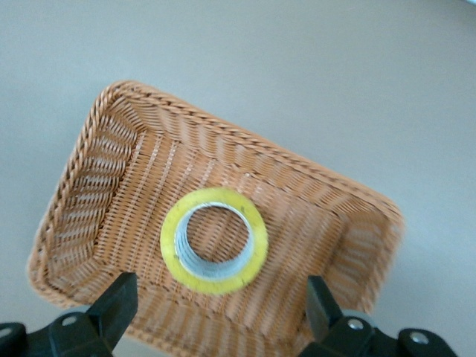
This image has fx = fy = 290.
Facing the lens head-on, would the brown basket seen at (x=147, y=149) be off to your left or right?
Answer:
right
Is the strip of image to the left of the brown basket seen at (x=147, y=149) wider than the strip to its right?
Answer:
no
